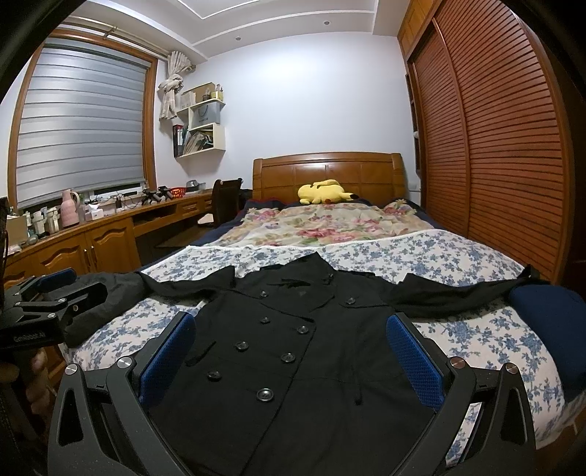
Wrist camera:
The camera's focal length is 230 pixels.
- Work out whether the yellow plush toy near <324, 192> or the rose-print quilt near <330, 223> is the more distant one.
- The yellow plush toy is deeper.
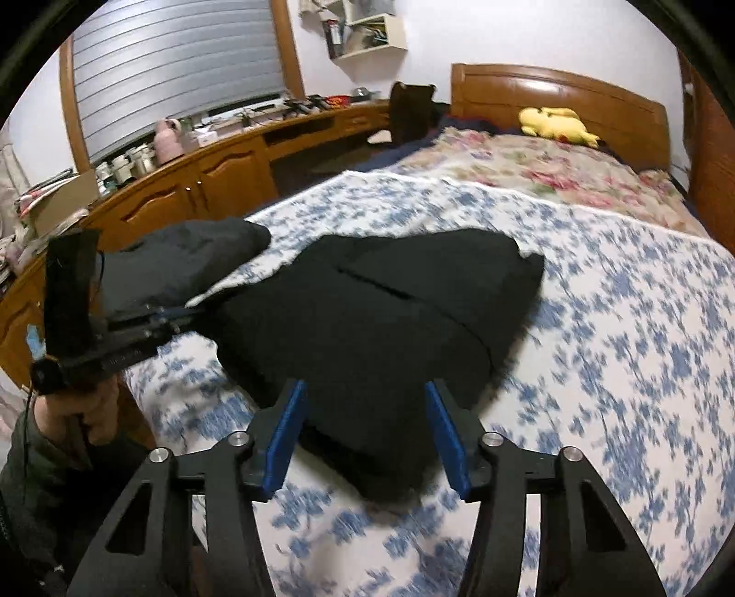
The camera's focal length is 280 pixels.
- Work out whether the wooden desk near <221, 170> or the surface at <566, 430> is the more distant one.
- The wooden desk near <221, 170> is deeper.
